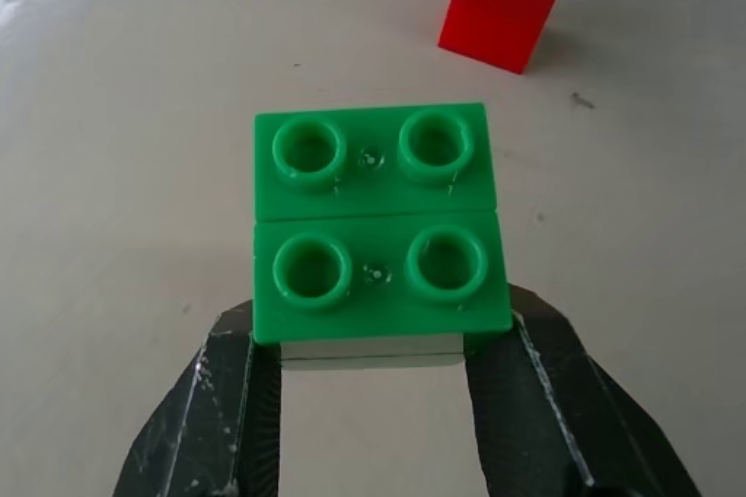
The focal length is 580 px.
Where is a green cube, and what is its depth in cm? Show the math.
Location: (378, 244)
Endpoints: (255, 228), (497, 228)
Span in pixels = 497 − 255 = 242 px
True span ≈ 3.4 cm
Distance from the camera = focal length × true span ÷ span in pixels = 580 × 3.4 ÷ 242 = 8.1 cm
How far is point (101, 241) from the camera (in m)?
0.161
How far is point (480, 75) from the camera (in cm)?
18.8
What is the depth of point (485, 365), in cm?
8.7
